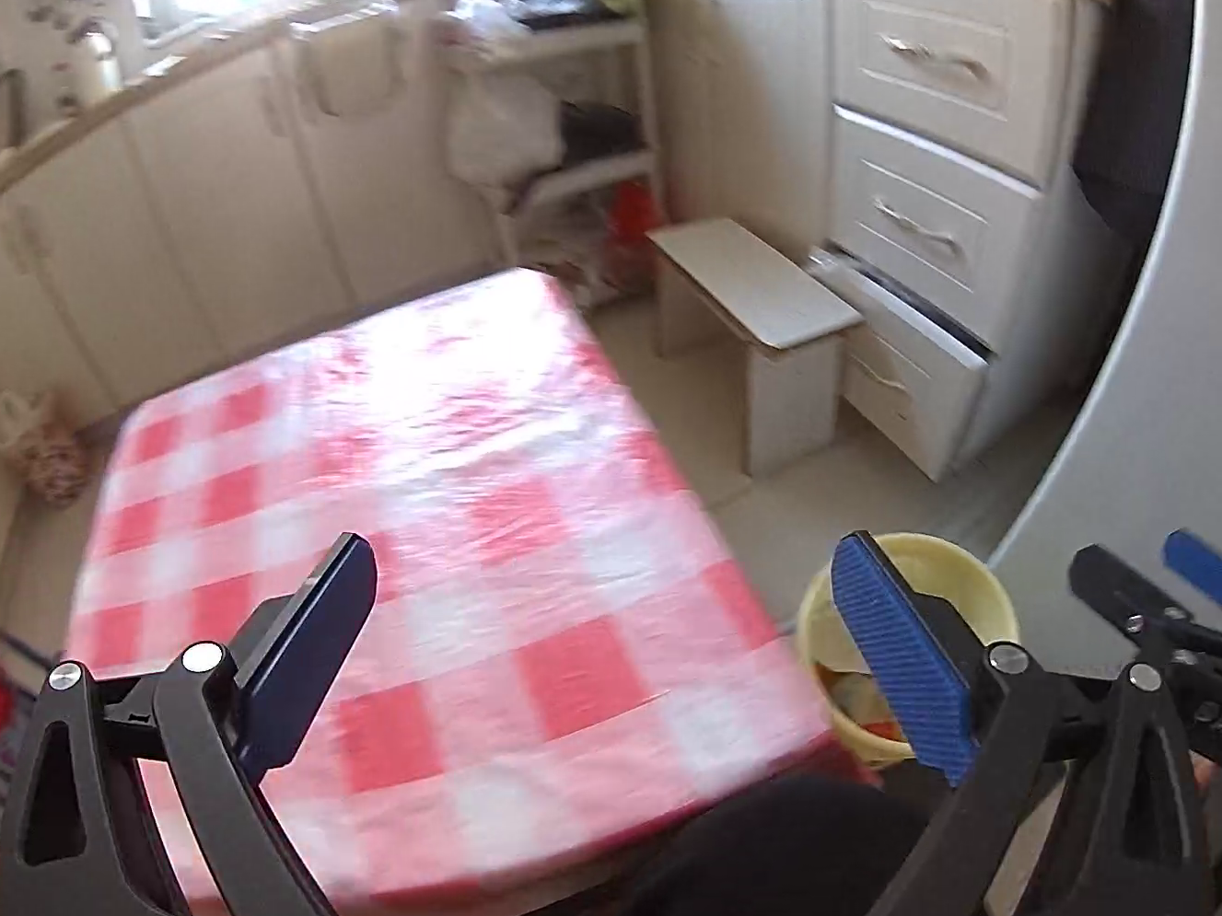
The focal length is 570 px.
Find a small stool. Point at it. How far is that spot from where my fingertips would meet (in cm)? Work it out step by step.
Where the fingertips would meet: at (599, 526), depth: about 13.1 cm
Small stool: at (720, 272), depth: about 84.0 cm
Ahead = object depth - fingertip depth = 84.0 - 13.1 = 70.9 cm
Right of the fingertips: about 18.3 cm
Down from the fingertips: about -19.6 cm
Straight-line distance = sqrt(ahead^2 + right^2 + down^2) = sqrt(70.9^2 + 18.3^2 + (-19.6)^2) = 75.8 cm
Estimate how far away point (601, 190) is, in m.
1.211
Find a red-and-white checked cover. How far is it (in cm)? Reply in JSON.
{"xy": [566, 667], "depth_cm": 25.9}
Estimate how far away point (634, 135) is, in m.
1.089
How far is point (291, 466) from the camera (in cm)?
39.2
